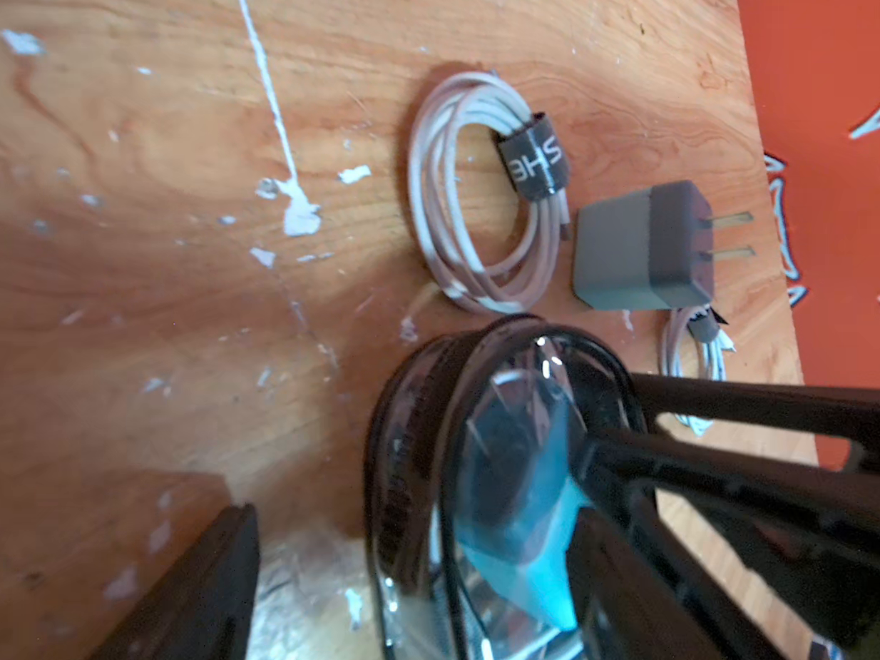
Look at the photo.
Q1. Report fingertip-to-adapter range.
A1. 0.138 metres.

